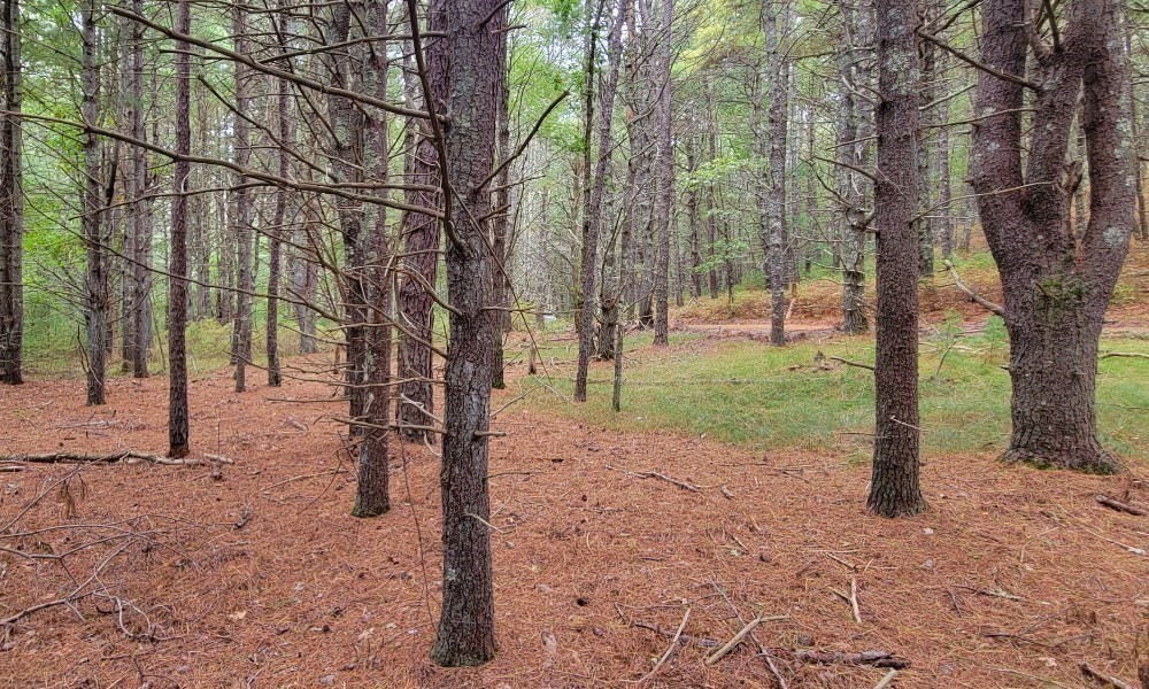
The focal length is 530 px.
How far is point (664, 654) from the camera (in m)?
2.578
